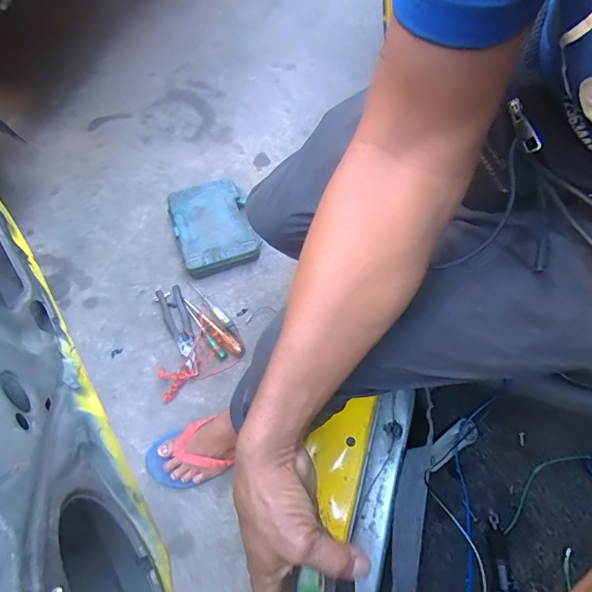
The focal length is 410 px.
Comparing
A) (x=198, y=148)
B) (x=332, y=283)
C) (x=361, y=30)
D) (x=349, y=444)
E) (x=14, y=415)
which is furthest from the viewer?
(x=361, y=30)

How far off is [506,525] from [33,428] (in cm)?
56.2

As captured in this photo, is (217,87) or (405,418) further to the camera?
(217,87)

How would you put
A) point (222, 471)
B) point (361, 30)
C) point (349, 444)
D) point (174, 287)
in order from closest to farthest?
1. point (349, 444)
2. point (222, 471)
3. point (174, 287)
4. point (361, 30)

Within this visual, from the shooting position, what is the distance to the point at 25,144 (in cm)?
102.9

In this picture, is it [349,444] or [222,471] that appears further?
[222,471]

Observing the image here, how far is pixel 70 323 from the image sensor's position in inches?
36.23

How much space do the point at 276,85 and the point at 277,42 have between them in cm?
17.7

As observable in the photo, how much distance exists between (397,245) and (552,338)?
0.163 meters

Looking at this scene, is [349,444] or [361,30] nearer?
[349,444]

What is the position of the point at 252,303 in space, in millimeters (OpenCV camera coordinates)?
(-99, 17, 932)

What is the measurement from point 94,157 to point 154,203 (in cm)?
24.5

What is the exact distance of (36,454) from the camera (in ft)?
1.100

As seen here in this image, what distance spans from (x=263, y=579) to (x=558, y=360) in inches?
11.43

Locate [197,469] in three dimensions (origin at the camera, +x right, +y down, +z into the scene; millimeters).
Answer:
(-178, 314, 741)

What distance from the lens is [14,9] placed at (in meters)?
0.875

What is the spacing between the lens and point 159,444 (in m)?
0.784

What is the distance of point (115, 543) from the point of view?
474 millimetres

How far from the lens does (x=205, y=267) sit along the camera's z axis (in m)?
0.922

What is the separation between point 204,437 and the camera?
2.447 feet

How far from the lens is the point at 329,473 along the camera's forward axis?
493 mm

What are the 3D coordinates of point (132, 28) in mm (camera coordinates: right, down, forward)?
(-528, -866, 1323)

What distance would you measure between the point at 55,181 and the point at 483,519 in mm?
1220
